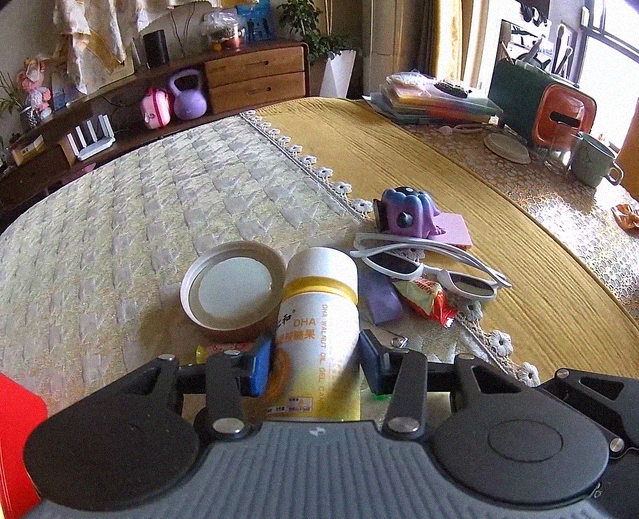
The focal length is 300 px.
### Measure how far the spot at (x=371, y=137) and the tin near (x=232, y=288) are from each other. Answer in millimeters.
300 millimeters

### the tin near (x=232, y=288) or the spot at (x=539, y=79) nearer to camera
the tin near (x=232, y=288)

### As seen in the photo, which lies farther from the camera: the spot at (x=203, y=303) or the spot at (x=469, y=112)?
the spot at (x=469, y=112)

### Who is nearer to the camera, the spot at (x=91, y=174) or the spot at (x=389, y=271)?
the spot at (x=389, y=271)

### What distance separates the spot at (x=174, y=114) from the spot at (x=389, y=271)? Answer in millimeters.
1551 millimeters

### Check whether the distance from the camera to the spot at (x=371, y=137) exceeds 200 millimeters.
yes

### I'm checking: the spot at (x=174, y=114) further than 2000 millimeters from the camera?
no

